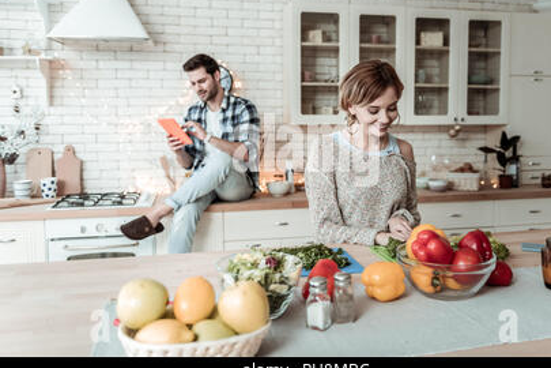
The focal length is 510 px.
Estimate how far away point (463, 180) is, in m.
4.05
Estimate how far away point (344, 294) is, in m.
1.22
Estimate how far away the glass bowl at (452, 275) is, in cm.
135.4
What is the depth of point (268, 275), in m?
1.28
